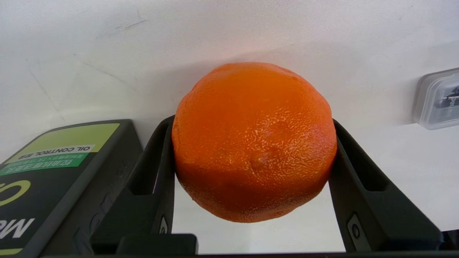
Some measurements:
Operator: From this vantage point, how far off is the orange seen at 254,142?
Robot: 0.080 m
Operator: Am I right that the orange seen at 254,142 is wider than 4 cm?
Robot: yes
